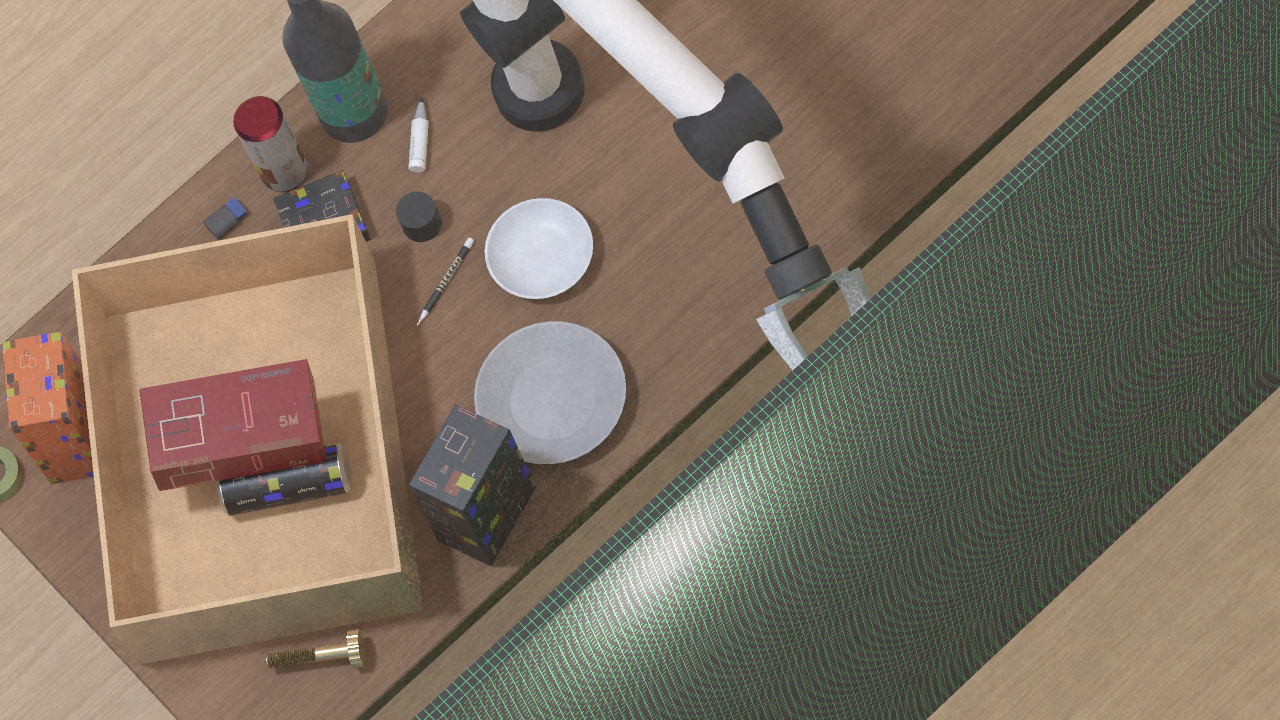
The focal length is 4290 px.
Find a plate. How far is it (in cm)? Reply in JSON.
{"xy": [552, 390], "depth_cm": 446.2}
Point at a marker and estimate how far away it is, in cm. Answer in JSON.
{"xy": [418, 139], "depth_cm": 457.9}
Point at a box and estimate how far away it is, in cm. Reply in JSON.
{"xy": [472, 485], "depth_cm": 425.9}
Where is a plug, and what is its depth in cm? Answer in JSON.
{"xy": [225, 218], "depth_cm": 457.8}
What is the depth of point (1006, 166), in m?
5.35
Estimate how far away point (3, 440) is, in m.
4.53
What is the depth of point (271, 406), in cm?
437.6
